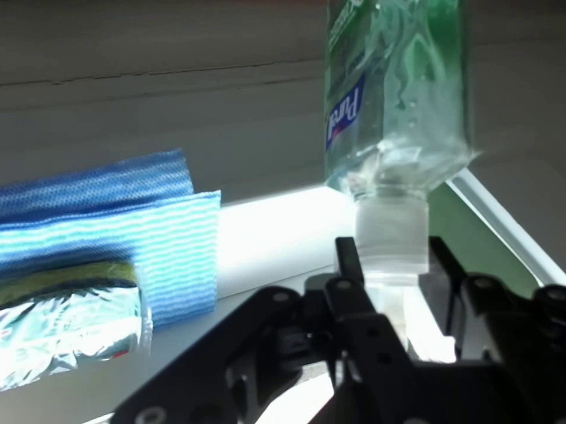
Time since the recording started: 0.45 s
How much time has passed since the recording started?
0.45 seconds
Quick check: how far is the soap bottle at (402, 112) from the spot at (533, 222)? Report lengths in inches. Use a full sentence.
Between the soap bottle at (402, 112) and the spot at (533, 222), the distance is 9 inches.
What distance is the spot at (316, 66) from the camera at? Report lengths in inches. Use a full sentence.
The distance between the camera and the spot at (316, 66) comes out to 17 inches.
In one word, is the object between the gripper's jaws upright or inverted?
Inverted
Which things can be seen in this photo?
Sanitizer bottle, blue cloths, shiny packet, black gripper
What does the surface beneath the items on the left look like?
It is a smooth, pale surface that looks white or grey.
